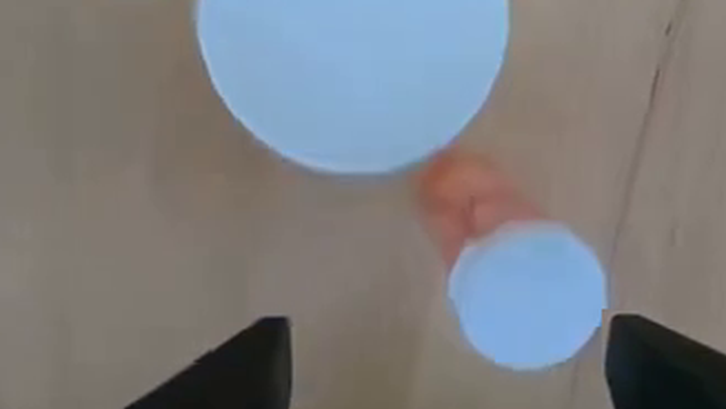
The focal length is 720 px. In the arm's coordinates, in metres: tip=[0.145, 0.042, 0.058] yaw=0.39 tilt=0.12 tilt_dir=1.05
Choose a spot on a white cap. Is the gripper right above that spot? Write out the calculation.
White cap: at (529, 276)
Spot straight below the gripper: (444, 311)
Gap right in the image ≈ 0.015 m
Gap up in the image ≈ 0.007 m
Image right, in the arm's axes = (cos(yaw), sin(yaw)) = (cos(0.39), sin(0.39)) = (0.925, 0.380)
Image up, in the arm's axes = (-sin(yaw), cos(yaw)) = (-0.380, 0.925)
Move = gap right × image right + gap up × image up = 0.015 × (0.925, 0.380) + 0.007 × (-0.380, 0.925) = (0.011, 0.012) m
Target = tip + move = (0.145, 0.042) + (0.011, 0.012) = (0.156, 0.054) m
Length of the move = √(0.011² + 0.012²) = 0.016 m
Lined up (within 0.02 m)? 0.016 < 0.02, so yes
